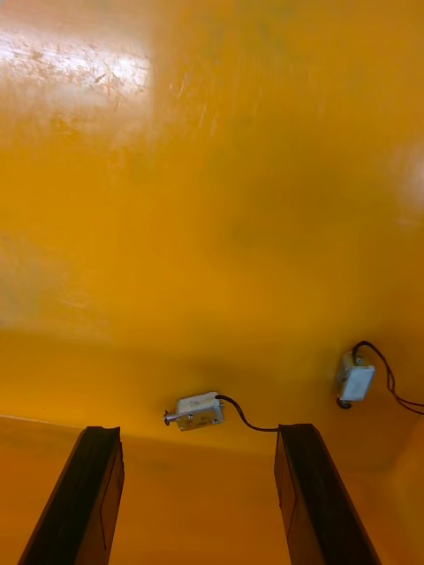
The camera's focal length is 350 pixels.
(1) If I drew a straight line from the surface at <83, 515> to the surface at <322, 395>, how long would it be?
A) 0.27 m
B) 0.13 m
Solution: B) 0.13 m
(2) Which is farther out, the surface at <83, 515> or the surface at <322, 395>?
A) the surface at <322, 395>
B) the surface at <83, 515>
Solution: A) the surface at <322, 395>
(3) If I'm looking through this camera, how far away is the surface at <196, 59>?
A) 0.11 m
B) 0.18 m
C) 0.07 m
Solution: A) 0.11 m
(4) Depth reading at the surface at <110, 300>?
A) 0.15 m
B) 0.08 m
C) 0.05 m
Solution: A) 0.15 m
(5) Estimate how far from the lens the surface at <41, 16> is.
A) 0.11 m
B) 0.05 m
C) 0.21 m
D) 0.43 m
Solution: A) 0.11 m
